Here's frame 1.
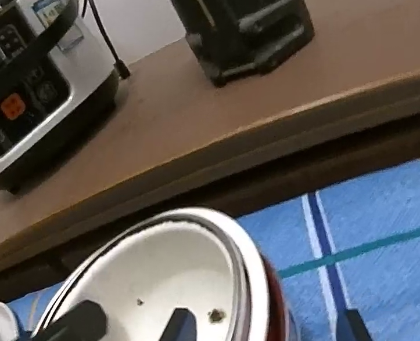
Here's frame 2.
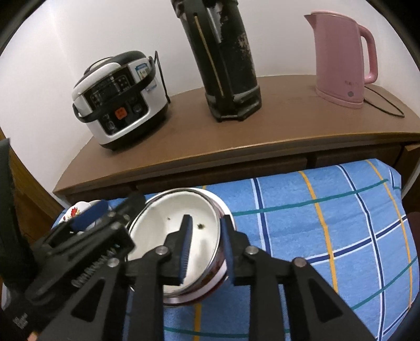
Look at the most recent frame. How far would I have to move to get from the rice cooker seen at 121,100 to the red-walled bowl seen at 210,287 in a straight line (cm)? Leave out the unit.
32.1
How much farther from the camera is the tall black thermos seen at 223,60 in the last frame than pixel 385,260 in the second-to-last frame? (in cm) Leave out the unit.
4.3
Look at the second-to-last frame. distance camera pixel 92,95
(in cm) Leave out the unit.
34.6
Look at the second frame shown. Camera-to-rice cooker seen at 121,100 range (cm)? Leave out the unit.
24.9
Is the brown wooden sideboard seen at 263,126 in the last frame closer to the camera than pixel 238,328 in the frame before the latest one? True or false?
false
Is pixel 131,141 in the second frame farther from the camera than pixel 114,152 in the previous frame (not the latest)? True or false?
true
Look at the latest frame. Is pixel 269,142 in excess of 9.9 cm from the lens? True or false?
true
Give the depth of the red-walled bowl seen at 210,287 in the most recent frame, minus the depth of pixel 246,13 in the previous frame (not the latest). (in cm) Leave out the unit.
-15.1
